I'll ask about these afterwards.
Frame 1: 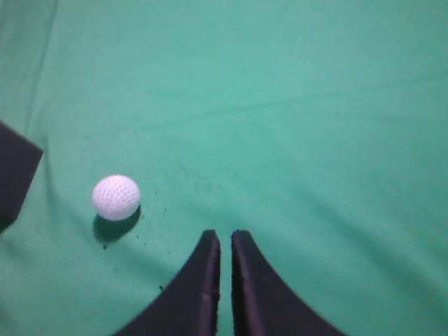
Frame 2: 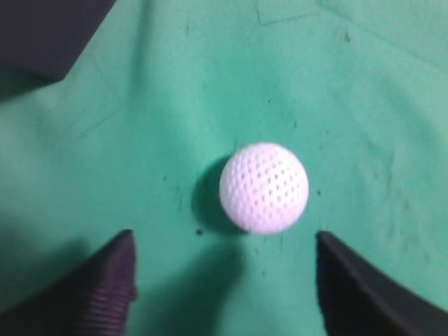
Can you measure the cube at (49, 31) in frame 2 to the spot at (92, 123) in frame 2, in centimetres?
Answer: ~5.4 cm
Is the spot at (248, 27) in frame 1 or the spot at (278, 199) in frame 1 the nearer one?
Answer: The spot at (278, 199) in frame 1 is nearer the lens.
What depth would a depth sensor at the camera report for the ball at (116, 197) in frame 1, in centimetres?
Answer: I'd say 28.6 cm.
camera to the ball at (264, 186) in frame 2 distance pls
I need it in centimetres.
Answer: The ball at (264, 186) in frame 2 sits about 14.3 cm away.
